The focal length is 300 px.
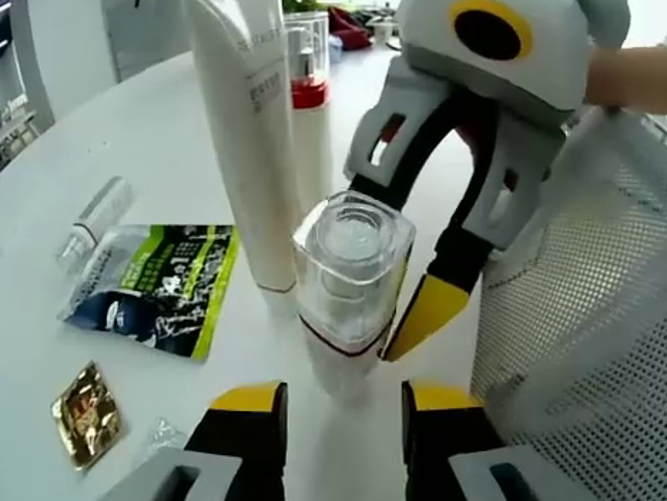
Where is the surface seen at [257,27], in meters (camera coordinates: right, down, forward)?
(-0.026, -0.076, 0.080)

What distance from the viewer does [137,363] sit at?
0.544 feet

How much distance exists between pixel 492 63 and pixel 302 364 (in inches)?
7.08

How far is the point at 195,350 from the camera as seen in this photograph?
0.572 feet

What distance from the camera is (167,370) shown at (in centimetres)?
16.5

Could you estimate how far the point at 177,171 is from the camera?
31.4 centimetres

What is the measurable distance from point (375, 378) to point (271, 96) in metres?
0.156

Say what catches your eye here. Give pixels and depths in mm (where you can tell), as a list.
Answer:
- gold sachet (84, 410)
- small clear tube (96, 217)
- green-black sachet (154, 304): 193 mm
- tall white tube (241, 117): 91 mm
- clear square cap (351, 267)
- red collar (309, 94): 135 mm

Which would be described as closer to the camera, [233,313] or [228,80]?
[228,80]

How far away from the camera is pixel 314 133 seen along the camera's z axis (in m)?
0.149

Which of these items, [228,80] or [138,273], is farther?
[138,273]

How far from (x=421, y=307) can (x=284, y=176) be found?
3.13 inches

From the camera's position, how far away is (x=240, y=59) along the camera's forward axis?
78 millimetres

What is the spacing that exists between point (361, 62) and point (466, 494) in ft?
2.593

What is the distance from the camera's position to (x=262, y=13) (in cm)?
8.1

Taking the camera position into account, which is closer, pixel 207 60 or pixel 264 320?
pixel 207 60

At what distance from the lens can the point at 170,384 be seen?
0.159 meters

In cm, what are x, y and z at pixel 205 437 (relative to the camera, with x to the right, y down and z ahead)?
(-3.7, 5.4, 6.9)
